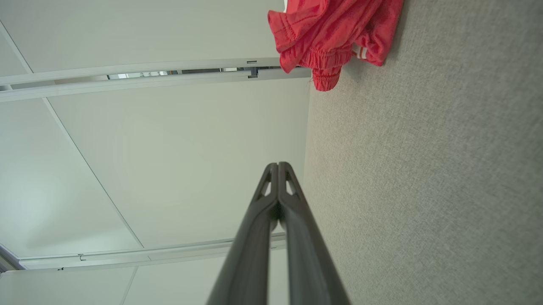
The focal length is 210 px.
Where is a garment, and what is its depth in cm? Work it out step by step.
Location: (319, 28)
Opposite edges: (275, 45), (390, 45)
Size in pixels = 390 − 275 = 115 px
Physical size ≈ 9.4 cm
Depth = focal length × physical size ÷ size in pixels = 210 × 9.4 ÷ 115 = 17.2 cm
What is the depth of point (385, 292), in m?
0.227
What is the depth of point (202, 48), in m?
0.699
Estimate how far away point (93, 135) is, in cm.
78.8
